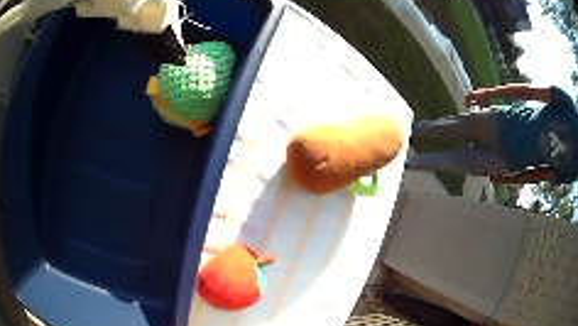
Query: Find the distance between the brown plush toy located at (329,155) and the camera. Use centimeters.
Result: 19.8 cm
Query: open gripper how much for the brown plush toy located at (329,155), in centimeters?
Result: 6.9 cm
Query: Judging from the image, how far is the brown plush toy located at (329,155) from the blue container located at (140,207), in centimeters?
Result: 22.6 cm
